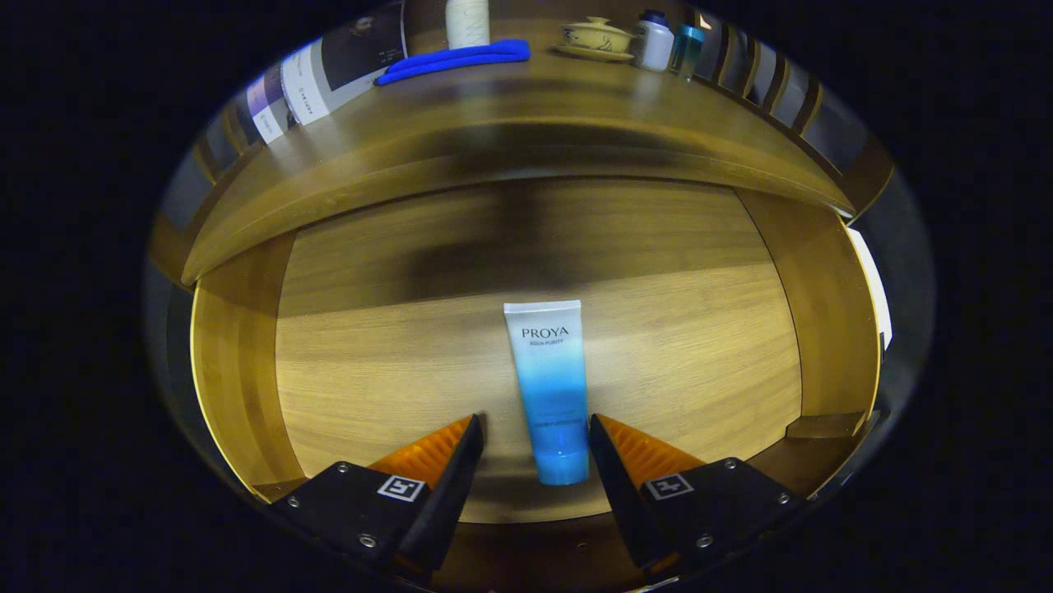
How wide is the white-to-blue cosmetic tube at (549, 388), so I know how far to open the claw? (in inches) ~1.5 inches
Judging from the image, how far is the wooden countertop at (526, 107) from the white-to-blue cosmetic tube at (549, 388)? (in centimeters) ~15.5 centimeters
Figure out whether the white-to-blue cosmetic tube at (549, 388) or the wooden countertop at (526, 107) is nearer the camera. The wooden countertop
